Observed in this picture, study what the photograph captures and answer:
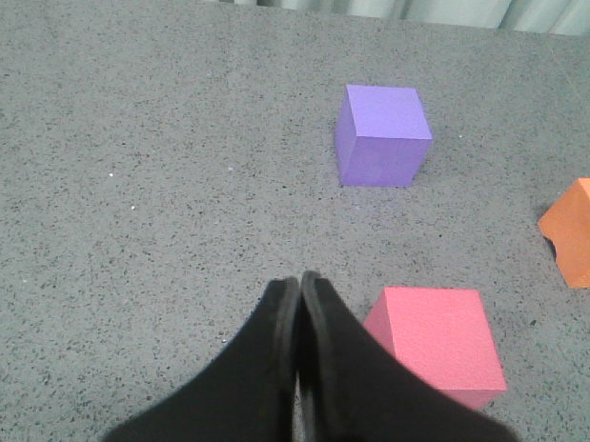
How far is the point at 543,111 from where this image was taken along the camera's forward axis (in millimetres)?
492

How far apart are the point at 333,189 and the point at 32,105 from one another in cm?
27.4

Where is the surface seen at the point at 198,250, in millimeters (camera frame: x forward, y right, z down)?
(347, -71, 21)

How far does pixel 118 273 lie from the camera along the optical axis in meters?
0.329

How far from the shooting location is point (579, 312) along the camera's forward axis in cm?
35.4

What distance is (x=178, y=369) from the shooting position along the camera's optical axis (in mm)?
297

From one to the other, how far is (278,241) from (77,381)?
0.524ft

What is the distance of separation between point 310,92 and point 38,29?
28.4 cm

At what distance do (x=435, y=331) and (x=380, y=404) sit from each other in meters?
0.216

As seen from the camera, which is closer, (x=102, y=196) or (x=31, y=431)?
(x=31, y=431)

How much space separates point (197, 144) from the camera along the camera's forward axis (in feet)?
1.339

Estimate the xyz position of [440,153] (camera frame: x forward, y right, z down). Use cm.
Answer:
(43.7, 13.7, -6.3)

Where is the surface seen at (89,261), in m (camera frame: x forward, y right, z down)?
(0.332, -0.144, 0.028)

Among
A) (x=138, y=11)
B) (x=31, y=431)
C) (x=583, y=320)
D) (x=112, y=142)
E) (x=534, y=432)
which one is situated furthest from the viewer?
(x=138, y=11)

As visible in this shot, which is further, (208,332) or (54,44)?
(54,44)

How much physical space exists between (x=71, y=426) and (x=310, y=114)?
31.4 cm

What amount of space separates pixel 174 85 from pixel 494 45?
0.380 metres

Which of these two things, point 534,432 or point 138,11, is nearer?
point 534,432

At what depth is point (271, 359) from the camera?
80 millimetres

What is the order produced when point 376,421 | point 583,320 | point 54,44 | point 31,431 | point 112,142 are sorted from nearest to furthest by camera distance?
point 376,421, point 31,431, point 583,320, point 112,142, point 54,44

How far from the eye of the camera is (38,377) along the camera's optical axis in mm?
285

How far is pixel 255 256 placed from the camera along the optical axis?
34.9 centimetres

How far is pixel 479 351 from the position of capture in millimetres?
264
